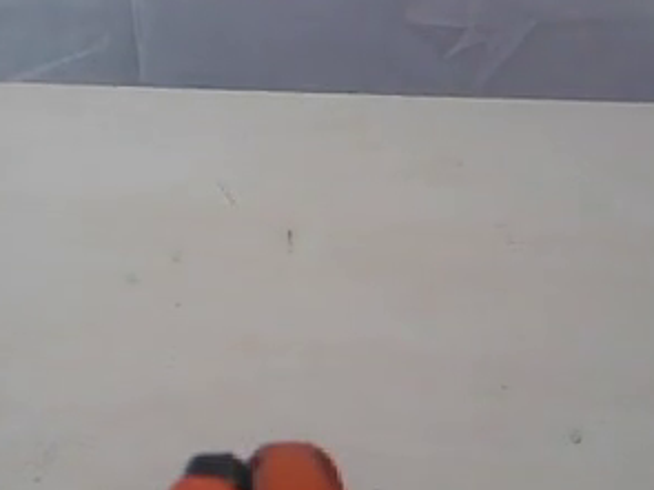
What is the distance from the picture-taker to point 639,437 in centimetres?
40.2

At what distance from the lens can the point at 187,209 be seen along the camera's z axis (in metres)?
0.56

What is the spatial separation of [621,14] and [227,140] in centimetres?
29.2

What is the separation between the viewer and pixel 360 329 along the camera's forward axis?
1.518 feet

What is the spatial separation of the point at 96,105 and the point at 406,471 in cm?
37.0

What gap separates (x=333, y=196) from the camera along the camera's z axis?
0.56 meters

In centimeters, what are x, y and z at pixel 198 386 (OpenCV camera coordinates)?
(-5.1, 5.6, 43.1)

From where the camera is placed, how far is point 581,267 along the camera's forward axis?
501 millimetres

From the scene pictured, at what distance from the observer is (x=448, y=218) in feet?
1.77

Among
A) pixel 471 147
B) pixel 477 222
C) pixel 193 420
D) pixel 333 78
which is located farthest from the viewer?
pixel 333 78

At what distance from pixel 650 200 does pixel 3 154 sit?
35.1 cm

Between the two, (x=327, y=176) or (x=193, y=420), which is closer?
(x=193, y=420)

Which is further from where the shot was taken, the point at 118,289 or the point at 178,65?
the point at 178,65

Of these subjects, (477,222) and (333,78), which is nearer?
(477,222)

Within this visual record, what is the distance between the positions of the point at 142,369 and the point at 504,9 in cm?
42.6

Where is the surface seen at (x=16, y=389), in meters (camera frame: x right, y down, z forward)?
(-0.124, 0.058, 0.430)

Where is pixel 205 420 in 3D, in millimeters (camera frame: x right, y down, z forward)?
(-46, 67, 414)

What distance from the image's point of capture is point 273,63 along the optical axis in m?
0.82

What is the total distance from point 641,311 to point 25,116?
0.39m

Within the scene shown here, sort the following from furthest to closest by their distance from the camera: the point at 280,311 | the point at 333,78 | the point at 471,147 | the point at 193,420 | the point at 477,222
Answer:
the point at 333,78 > the point at 471,147 > the point at 477,222 > the point at 280,311 > the point at 193,420

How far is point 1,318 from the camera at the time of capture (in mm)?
473

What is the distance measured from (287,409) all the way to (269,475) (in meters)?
0.31

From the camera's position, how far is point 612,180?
22.44 inches
